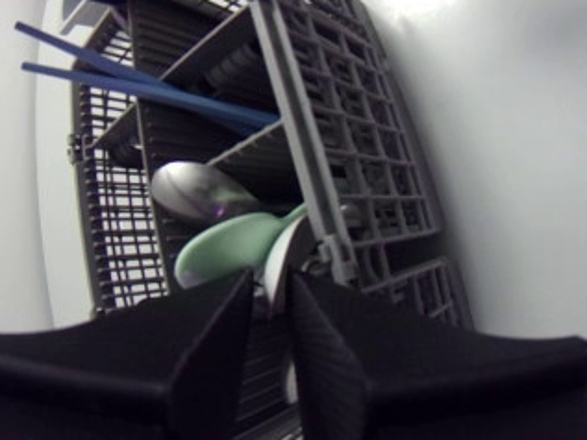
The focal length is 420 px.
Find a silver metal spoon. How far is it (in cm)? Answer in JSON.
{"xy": [204, 189], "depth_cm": 15.5}
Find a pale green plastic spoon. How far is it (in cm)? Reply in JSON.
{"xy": [223, 254], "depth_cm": 11.0}
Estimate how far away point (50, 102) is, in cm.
58.8
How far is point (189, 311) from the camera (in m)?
0.071
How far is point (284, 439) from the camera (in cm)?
13.3
